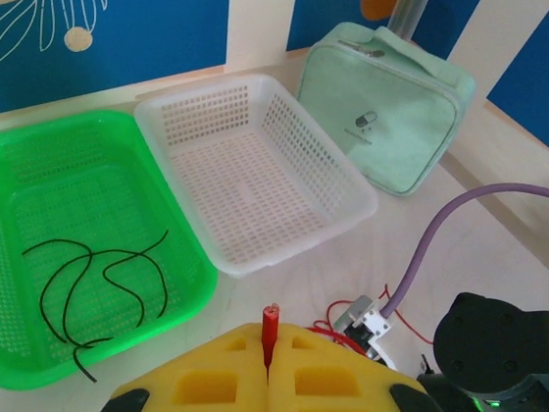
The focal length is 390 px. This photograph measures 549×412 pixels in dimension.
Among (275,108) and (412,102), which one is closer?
(412,102)

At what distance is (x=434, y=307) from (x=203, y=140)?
1.579 ft

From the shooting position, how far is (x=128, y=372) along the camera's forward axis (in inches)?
18.61

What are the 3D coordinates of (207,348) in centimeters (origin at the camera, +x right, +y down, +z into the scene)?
(-1.4, 2.9, 7.9)

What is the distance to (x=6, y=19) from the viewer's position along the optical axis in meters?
0.45

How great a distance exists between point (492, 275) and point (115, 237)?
0.61 m

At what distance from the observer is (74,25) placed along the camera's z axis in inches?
19.44

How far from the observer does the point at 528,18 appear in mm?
624

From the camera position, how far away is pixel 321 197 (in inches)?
25.76

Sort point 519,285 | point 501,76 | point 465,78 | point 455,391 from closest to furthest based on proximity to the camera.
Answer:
point 455,391, point 465,78, point 519,285, point 501,76

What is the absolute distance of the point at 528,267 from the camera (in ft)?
2.17

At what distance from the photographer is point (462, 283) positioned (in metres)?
0.62

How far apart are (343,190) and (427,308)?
0.22 metres

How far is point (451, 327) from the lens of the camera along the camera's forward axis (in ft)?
0.79

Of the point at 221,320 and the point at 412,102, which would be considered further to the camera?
the point at 412,102

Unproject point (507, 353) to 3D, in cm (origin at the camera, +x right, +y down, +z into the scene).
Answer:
(12.6, 8.0, 21.1)

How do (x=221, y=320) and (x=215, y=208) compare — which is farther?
(x=215, y=208)

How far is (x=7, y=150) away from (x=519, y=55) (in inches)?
32.58

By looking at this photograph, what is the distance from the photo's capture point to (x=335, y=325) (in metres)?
0.32

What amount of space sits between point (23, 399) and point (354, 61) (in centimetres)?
61.7

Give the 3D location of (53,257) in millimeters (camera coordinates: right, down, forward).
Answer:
(-317, 74, 540)

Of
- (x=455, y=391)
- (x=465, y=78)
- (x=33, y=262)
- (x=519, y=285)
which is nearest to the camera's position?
(x=455, y=391)

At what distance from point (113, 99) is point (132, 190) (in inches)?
5.88
